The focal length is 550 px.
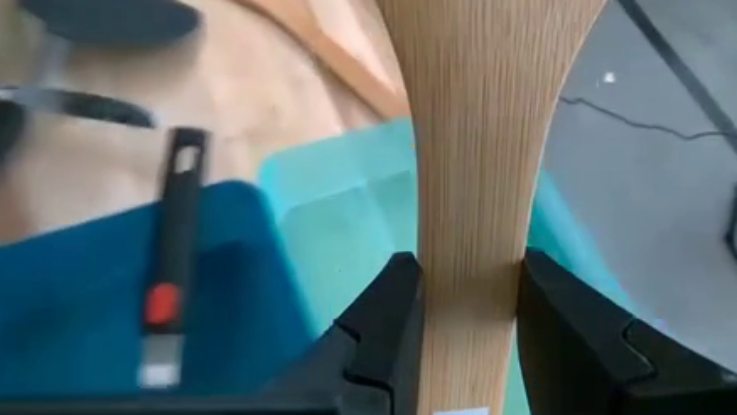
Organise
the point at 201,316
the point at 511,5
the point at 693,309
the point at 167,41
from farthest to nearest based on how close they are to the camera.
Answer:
the point at 693,309 > the point at 167,41 > the point at 201,316 > the point at 511,5

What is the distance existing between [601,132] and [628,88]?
0.675 ft

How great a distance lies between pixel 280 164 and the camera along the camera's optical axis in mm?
365

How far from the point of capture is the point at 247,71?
0.471 meters

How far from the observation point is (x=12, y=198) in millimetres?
396

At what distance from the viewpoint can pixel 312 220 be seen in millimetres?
413

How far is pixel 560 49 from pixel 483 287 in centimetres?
4.3

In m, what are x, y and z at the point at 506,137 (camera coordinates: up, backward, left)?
(0.011, -0.086, -0.022)

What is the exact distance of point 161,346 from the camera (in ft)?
1.041

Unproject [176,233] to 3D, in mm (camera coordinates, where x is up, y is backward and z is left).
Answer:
(-14, -319, 106)

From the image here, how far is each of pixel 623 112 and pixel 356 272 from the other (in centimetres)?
134.4

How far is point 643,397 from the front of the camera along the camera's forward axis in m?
0.054

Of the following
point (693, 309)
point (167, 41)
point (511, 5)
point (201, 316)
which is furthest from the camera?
point (693, 309)

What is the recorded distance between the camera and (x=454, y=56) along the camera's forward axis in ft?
0.264

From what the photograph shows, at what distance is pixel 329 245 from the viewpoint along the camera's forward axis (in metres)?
0.405

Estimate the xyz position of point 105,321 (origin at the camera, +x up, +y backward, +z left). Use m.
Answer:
(-0.072, -0.367, 0.165)

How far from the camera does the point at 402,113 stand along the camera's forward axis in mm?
456

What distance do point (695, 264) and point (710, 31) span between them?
0.891m

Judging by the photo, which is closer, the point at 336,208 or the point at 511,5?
the point at 511,5

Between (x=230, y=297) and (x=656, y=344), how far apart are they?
0.343 meters

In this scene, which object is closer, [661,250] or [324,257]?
[324,257]

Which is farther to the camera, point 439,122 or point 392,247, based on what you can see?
point 392,247

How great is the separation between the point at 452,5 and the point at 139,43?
444 mm
